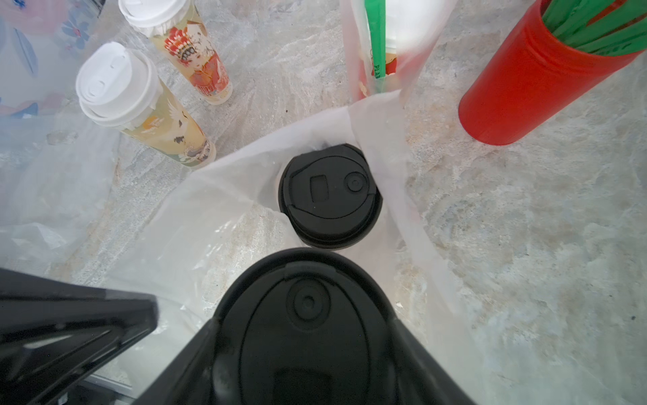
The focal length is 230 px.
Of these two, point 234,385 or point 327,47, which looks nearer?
point 234,385

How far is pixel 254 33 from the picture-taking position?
1.580 ft

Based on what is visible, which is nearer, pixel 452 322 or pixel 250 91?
pixel 452 322

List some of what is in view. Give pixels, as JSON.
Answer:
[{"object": "black lid", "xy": [329, 196]}, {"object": "clear plastic carrier bag", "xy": [216, 196]}]

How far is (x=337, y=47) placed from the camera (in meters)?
0.447

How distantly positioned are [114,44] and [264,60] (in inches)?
10.42

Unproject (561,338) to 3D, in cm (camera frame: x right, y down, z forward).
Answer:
(32.3, 16.1, 28.9)

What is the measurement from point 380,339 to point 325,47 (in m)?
0.497

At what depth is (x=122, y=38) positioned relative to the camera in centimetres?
53.1

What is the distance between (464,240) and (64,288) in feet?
1.342

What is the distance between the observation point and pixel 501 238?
327mm

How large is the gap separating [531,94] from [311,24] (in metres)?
0.397

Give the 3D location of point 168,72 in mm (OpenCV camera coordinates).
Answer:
(-297, -258, 481)

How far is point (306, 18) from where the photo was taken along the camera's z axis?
47.5 centimetres

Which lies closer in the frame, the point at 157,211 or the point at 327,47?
the point at 157,211

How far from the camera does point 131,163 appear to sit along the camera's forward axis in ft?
1.432

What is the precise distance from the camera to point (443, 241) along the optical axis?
13.20 inches

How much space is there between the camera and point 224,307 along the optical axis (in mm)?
94
